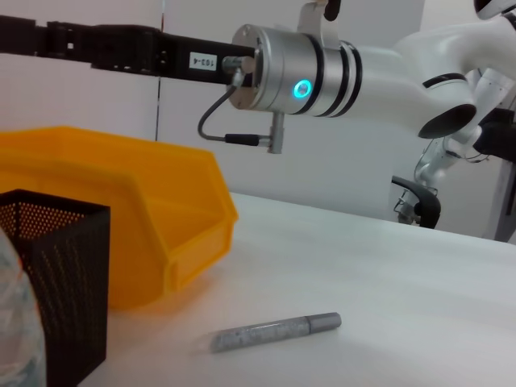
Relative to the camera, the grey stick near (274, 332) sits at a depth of 38cm.
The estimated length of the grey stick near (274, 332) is 12cm.
